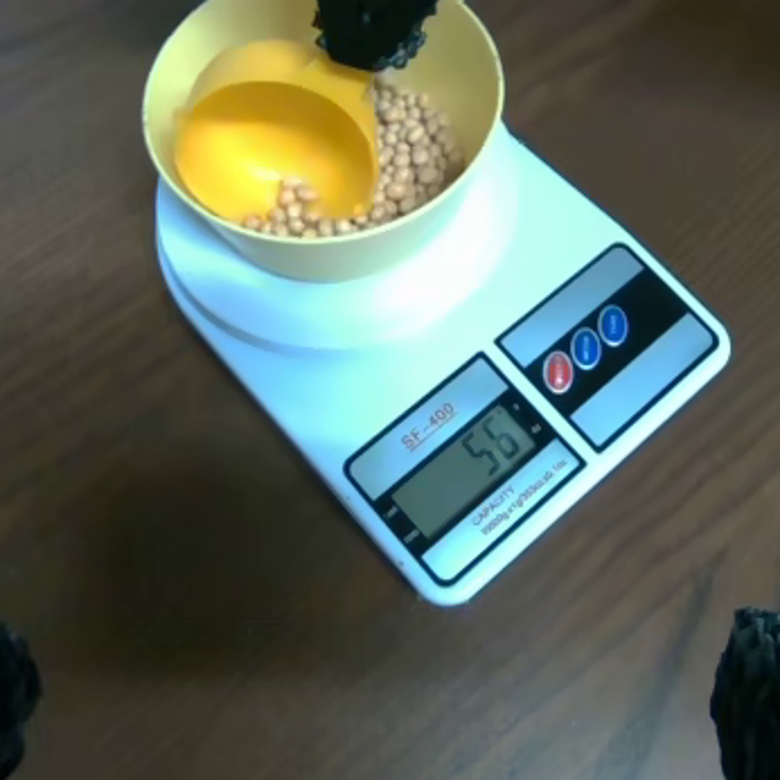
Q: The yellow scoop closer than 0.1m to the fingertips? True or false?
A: False
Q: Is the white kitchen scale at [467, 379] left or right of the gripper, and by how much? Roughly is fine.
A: Right 0.03m
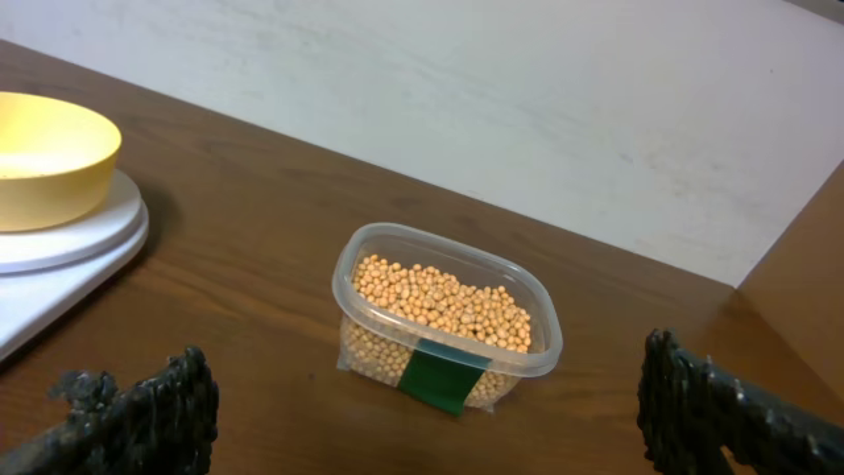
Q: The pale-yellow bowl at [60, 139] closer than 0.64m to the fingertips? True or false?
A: True
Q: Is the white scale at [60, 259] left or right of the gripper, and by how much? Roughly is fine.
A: Left 0.22m
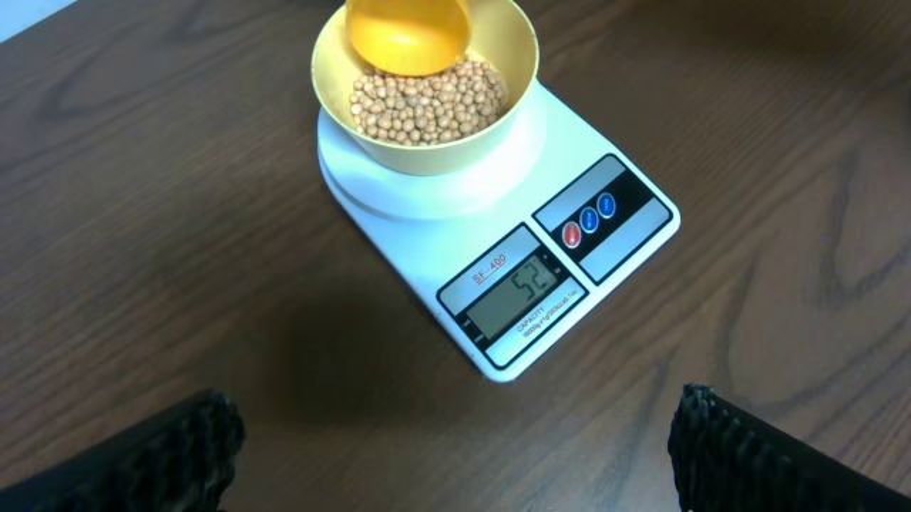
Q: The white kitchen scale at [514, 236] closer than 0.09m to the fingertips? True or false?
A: False
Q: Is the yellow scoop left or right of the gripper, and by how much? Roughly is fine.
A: Left 0.03m
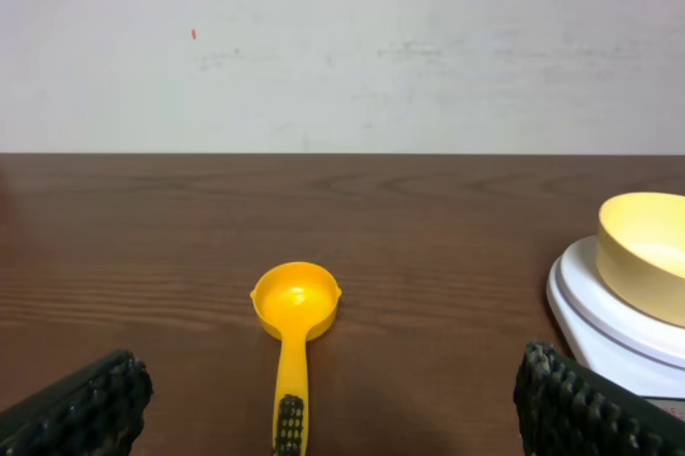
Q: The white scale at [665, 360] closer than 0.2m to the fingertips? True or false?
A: False
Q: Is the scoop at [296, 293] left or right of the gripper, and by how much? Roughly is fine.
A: Left 0.03m
